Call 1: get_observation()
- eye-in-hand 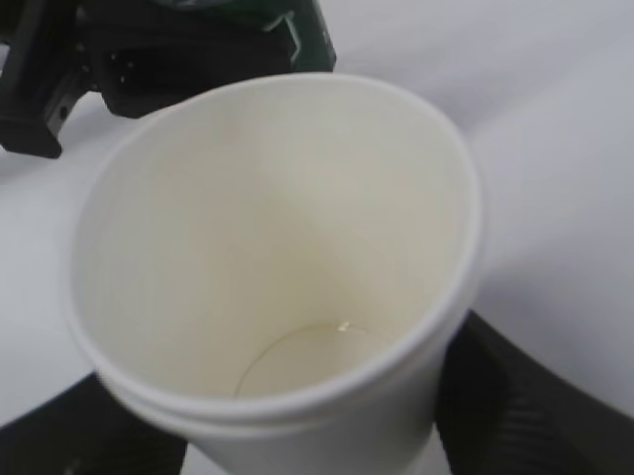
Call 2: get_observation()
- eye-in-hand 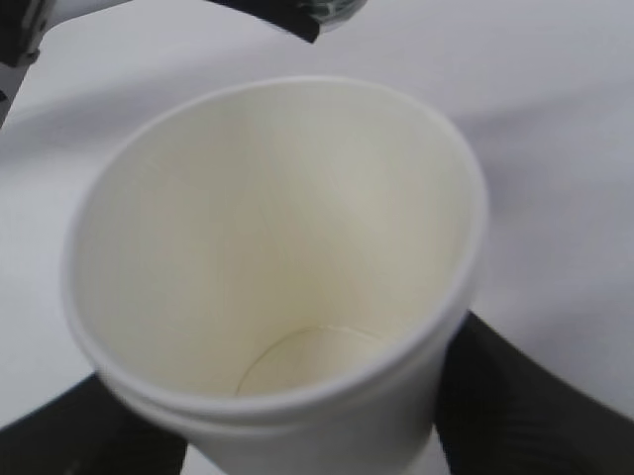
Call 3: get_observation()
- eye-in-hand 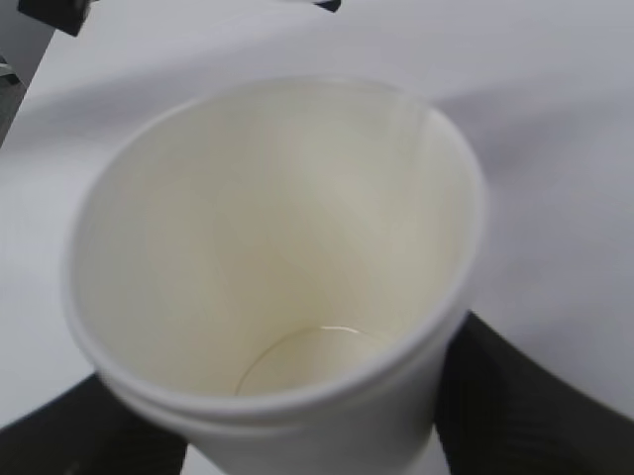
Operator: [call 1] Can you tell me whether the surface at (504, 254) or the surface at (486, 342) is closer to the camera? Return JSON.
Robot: {"estimate": "surface at (486, 342)"}
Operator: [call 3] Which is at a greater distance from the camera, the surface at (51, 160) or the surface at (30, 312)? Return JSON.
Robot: {"estimate": "surface at (51, 160)"}
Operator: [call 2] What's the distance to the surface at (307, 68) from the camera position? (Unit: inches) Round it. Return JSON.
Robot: {"estimate_in": 16}
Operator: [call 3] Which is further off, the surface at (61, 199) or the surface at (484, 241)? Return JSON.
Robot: {"estimate": "surface at (61, 199)"}
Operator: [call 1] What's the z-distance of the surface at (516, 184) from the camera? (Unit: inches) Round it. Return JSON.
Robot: {"estimate_in": 9}
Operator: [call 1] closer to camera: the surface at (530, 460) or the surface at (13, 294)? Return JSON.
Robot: {"estimate": "surface at (530, 460)"}
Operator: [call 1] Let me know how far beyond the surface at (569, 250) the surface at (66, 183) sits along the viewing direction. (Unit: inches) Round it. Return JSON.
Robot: {"estimate_in": 7}
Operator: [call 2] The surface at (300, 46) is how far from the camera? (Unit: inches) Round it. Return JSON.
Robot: {"estimate_in": 17}
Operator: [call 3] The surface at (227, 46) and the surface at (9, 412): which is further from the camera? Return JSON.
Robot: {"estimate": "surface at (227, 46)"}
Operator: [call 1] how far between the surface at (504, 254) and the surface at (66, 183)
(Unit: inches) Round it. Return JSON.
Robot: {"estimate_in": 12}
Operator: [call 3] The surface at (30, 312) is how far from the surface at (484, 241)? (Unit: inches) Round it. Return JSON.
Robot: {"estimate_in": 10}
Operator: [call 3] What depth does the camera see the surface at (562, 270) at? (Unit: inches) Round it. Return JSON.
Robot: {"estimate_in": 9}
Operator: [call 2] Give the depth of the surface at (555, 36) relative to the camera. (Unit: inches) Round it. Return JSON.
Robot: {"estimate_in": 14}
